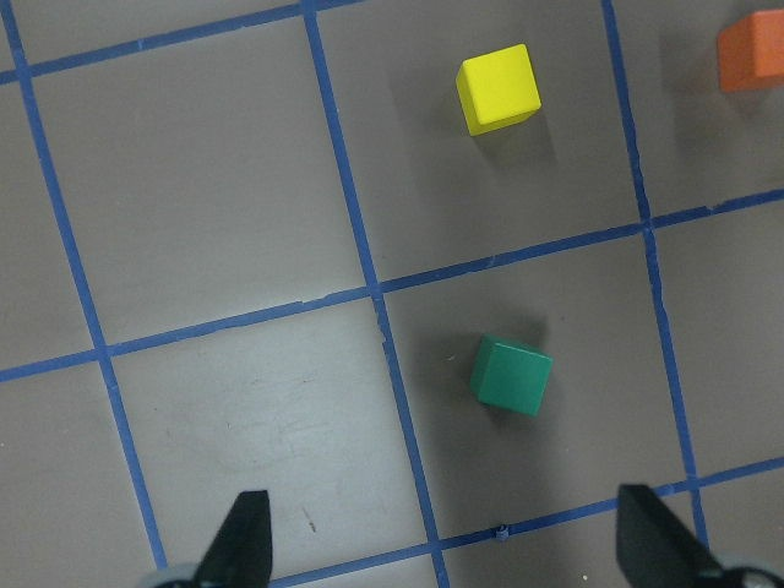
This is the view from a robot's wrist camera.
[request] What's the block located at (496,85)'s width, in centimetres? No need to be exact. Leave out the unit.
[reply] 6
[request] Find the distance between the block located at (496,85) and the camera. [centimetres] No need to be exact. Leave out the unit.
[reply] 43
